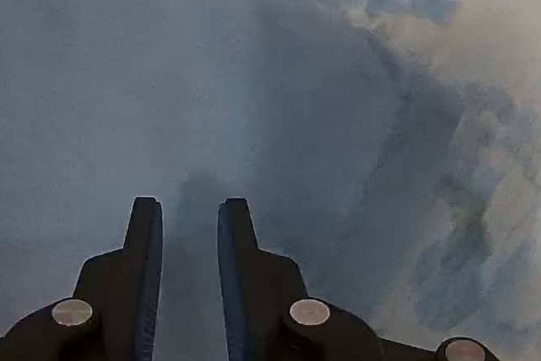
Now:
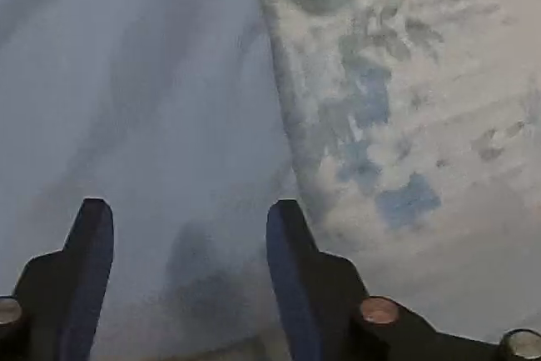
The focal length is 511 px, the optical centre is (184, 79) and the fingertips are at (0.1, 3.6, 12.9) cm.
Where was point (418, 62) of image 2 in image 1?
out of view
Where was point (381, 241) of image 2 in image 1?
[441, 34]
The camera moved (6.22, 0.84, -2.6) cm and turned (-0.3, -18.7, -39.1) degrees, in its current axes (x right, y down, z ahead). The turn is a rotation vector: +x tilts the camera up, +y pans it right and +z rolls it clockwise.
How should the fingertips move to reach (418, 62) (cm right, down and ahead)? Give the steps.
In image 1: out of view, so can't triangulate
Estimated depth ≈ 18.7 cm
Right of the camera ≈ 9.2 cm
Down from the camera ≈ -0.7 cm
From the fingertips = (right, down, depth) - fingertips = (9.2, -0.7, 18.7) - (0.1, 3.6, 12.9) = (9.1, -4.3, 5.8) cm
Between the fingers? no
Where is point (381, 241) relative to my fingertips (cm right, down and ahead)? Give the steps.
In image 1: (441, 34)
Lens distortion: noticeable, but triangulation still works here
Without the rotation = (441, 34) rotated by (0.3, 18.7, 39.1) degrees = (648, 302)
Disparity in x = 648 - 381 = 267 px
Pixels from centre = 648 - 184 = 464 px
Depth = (focal length · move right - pixels from centre · move ahead) / disparity = (511 · 6.22 - 464 · (-2.6)) / 267 = (3178.42 - (-1206.4)) / 267 = 4384.82 / 267 = 16.4 cm
Right of the camera ≈ 6.9 cm
Down from the camera ≈ 5.7 cm
From the fingertips = (right, down, depth) - fingertips = (6.9, 5.7, 16.4) - (0.1, 3.6, 12.9) = (6.8, 2.1, 3.5) cm
Between the fingers? no
